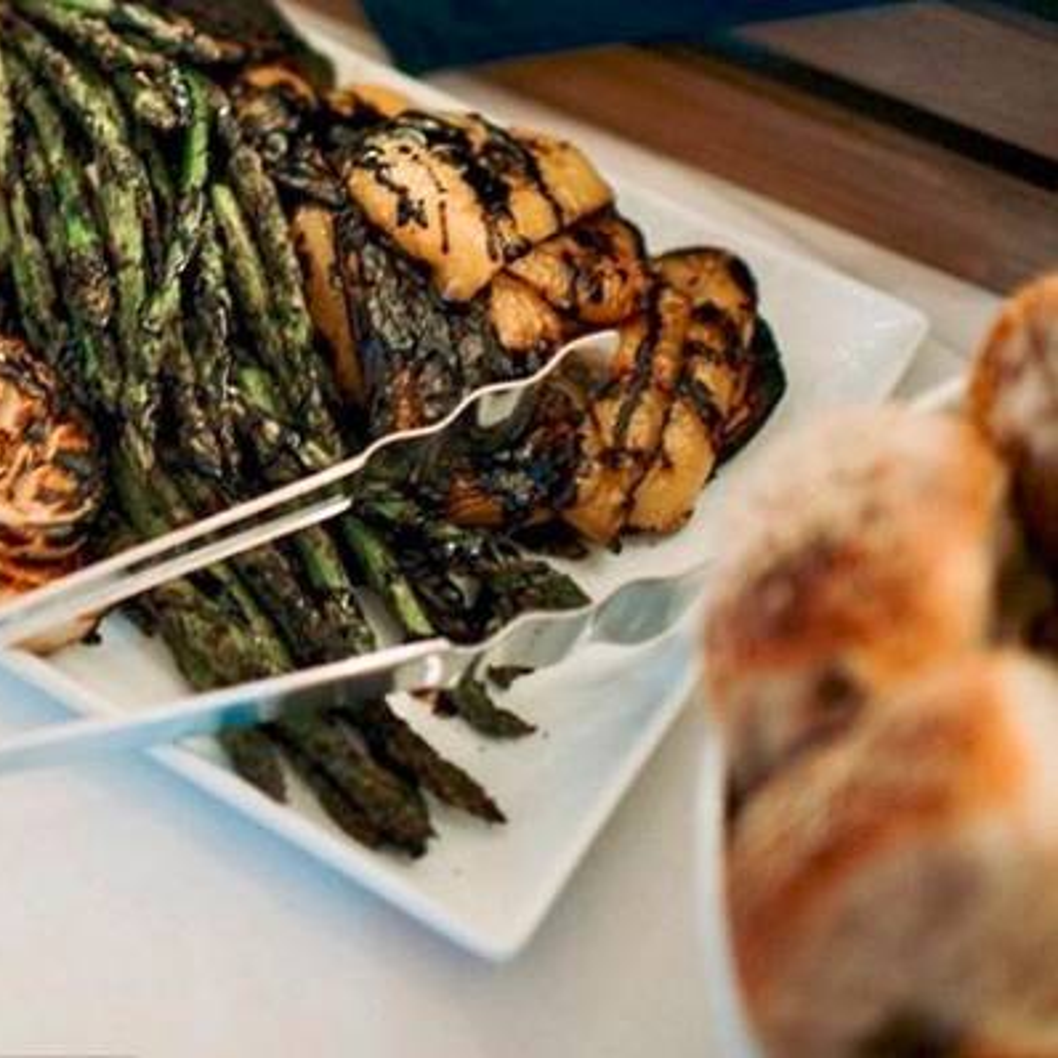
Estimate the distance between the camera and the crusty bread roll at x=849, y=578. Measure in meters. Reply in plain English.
Roughly 0.438 m from the viewpoint.
